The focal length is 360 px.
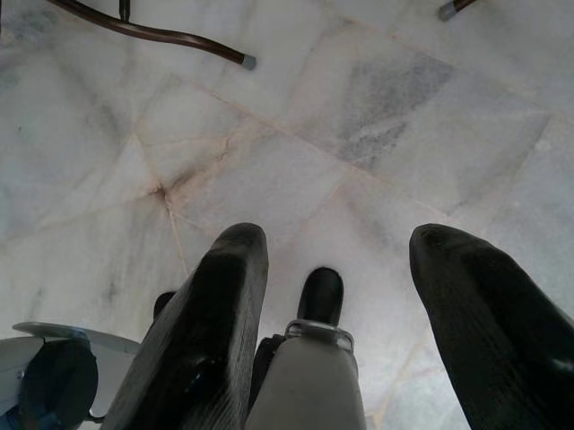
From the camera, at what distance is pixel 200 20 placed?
29.28 inches

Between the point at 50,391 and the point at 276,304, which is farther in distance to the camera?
the point at 276,304

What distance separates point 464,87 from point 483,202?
0.214 m

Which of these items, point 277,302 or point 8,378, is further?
point 277,302

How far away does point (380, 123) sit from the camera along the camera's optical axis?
667mm

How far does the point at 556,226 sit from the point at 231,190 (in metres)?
0.572

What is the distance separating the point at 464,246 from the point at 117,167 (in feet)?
2.517

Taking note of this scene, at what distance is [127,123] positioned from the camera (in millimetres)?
744

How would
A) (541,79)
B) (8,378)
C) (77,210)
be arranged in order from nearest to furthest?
1. (8,378)
2. (541,79)
3. (77,210)

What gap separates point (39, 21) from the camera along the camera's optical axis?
0.855 m

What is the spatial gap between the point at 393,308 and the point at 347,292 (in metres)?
0.083

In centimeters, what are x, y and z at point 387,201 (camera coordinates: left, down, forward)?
(-17.7, -2.2, 65.1)

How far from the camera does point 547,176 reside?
620 mm

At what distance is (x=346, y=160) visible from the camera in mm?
669

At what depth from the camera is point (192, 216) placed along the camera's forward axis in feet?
2.287

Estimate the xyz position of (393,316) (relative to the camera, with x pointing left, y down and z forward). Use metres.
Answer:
(-0.182, 0.181, 0.629)

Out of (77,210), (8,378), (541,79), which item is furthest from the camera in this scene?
(77,210)

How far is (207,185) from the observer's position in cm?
70.0

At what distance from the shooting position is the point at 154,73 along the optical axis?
748 millimetres

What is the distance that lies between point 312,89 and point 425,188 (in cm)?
28.2

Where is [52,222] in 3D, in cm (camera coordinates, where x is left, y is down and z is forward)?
(48.8, 1.9, 74.2)

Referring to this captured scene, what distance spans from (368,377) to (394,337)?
0.273ft
